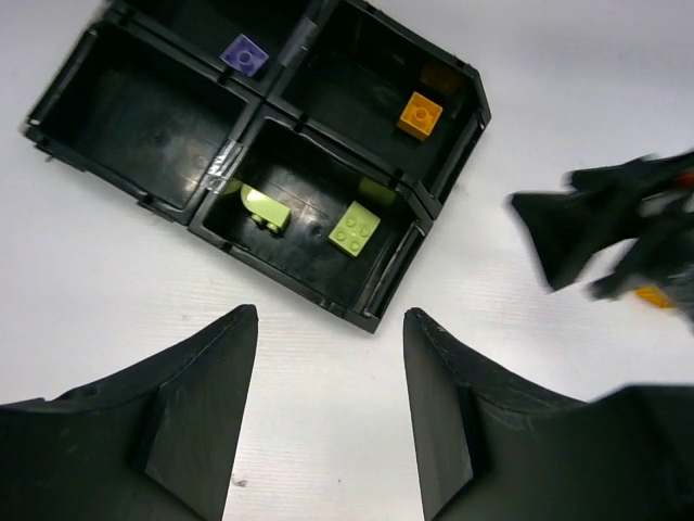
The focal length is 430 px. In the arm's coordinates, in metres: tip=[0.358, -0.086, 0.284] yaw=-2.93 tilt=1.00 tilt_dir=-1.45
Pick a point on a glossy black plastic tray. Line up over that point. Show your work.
Glossy black plastic tray: at (326, 303)
Where the gripper would land: (299, 314)
Gap right in the image ≈ 0.019 m
Gap up in the image ≈ 0.009 m
Image right, in the arm's axes = (cos(yaw), sin(yaw)) = (cos(-2.93), sin(-2.93)) = (-0.978, -0.210)
Image up, in the arm's axes = (-sin(yaw), cos(yaw)) = (0.210, -0.978)
Move = gap right · image right + gap up · image up = 0.019 · (-0.978, -0.210) + 0.009 · (0.210, -0.978) = (-0.017, -0.013) m
Goal = tip + move = (0.358, -0.086) + (-0.017, -0.013) = (0.341, -0.099) m
Length of the move = √((-0.017)² + (-0.013)²) = 0.021 m
Lined up already (within 0.02 m)? 0.021 ≥ 0.02, so no
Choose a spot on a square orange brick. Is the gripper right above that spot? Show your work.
Square orange brick: at (420, 114)
Where the gripper would land: (299, 314)
Gap right in the image ≈ 0.114 m
Gap up in the image ≈ 0.194 m
Image right, in the arm's axes = (cos(yaw), sin(yaw)) = (cos(-2.93), sin(-2.93)) = (-0.978, -0.210)
Image up, in the arm's axes = (-sin(yaw), cos(yaw)) = (0.210, -0.978)
Move = gap right · image right + gap up · image up = 0.114 · (-0.978, -0.210) + 0.194 · (0.210, -0.978) = (-0.071, -0.214) m
Goal = tip + move = (0.358, -0.086) + (-0.071, -0.214) = (0.287, -0.300) m
Length of the move = √((-0.071)² + (-0.214)²) = 0.225 m
Lined up (within 0.02 m)? 0.225 ≥ 0.02, so no
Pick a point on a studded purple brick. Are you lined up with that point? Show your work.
Studded purple brick: at (246, 52)
Where the gripper would land: (299, 314)
Gap right in the image ≈ -0.053 m
Gap up in the image ≈ 0.242 m
Image right, in the arm's axes = (cos(yaw), sin(yaw)) = (cos(-2.93), sin(-2.93)) = (-0.978, -0.210)
Image up, in the arm's axes = (-sin(yaw), cos(yaw)) = (0.210, -0.978)
Move = gap right · image right + gap up · image up = -0.053 · (-0.978, -0.210) + 0.242 · (0.210, -0.978) = (0.103, -0.226) m
Goal = tip + move = (0.358, -0.086) + (0.103, -0.226) = (0.461, -0.312) m
Length of the move = √(0.103² + (-0.226)²) = 0.248 m
Lined up (within 0.02 m)? 0.248 ≥ 0.02, so no
